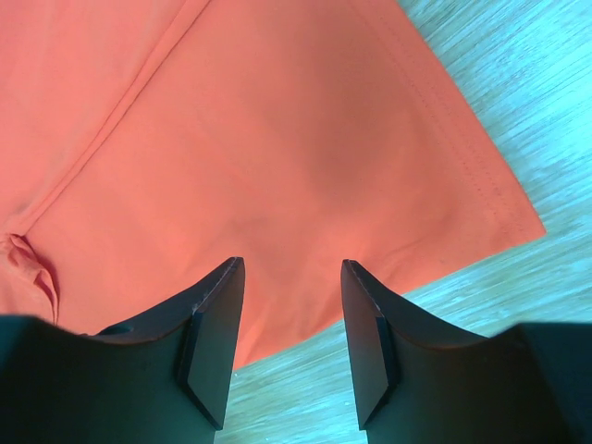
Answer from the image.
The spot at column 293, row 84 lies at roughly 206 mm from the camera.
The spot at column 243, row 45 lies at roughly 206 mm from the camera.
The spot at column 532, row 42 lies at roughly 159 mm from the camera.
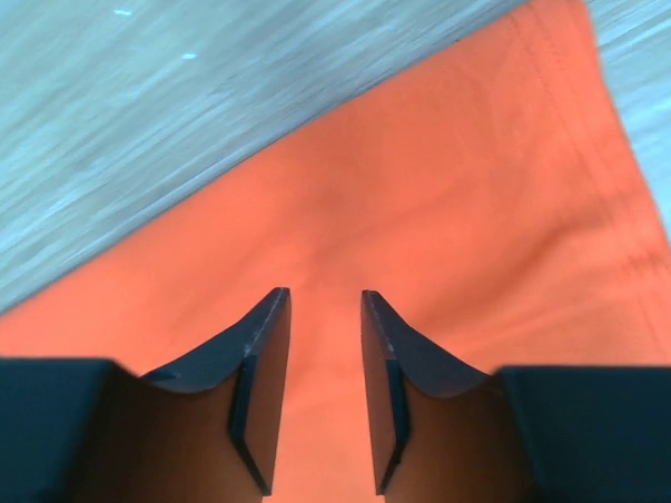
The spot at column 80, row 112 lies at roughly 209 mm from the camera.
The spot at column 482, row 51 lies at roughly 168 mm from the camera.
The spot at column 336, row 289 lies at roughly 208 mm from the camera.
